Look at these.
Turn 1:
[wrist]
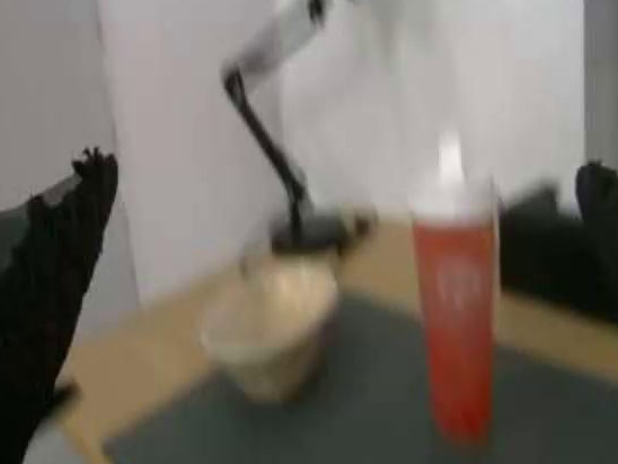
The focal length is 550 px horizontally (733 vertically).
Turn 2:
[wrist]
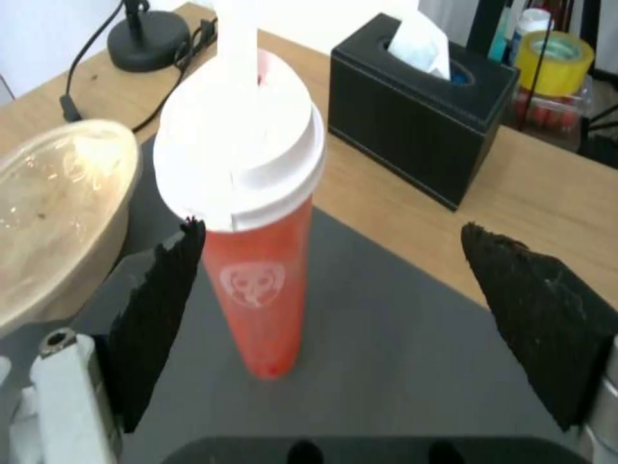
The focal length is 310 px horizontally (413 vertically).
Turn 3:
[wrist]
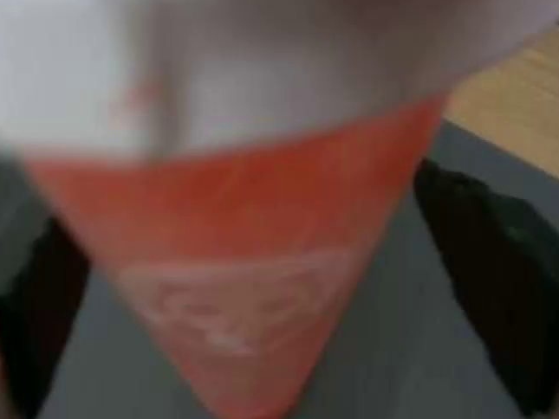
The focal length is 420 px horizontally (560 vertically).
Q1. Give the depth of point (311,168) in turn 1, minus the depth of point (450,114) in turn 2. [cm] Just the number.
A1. 94.5

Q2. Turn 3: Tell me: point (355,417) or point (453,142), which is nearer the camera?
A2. point (355,417)

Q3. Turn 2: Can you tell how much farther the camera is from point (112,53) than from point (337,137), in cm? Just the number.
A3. 7.6

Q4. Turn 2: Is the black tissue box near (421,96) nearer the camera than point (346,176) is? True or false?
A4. true

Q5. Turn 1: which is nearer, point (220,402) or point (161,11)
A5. point (220,402)

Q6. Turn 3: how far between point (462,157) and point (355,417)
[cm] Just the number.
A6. 11.6

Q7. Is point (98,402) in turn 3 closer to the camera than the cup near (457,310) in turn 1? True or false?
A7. true

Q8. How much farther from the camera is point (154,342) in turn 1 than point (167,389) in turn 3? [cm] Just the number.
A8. 59.8

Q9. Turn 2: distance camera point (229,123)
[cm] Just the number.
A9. 14.2

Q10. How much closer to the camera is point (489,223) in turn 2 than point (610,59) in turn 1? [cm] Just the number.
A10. 48.0

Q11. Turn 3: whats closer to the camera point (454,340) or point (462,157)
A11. point (454,340)

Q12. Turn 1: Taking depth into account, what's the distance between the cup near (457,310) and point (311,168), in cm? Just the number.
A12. 80.7

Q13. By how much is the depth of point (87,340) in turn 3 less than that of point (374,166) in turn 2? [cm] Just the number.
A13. 25.0

